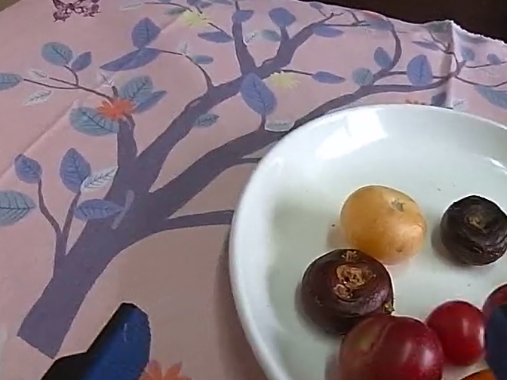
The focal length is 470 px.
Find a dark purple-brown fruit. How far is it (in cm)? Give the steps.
Pixel: (345, 283)
Endpoints: (302, 308), (386, 270)
Size in the image = sqrt((386 - 302)**2 + (308 - 270)**2) = 92 px
Physical size ~ 4.1 cm
Distance = focal length * physical size / size in the image = 470 * 4.1 / 92 = 20.9 cm
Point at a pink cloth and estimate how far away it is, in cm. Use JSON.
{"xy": [65, 171], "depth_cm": 24.8}
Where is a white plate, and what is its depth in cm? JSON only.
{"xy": [437, 154], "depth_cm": 30.1}
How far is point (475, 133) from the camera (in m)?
0.31
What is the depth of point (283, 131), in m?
0.31
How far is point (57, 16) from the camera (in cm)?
38.7
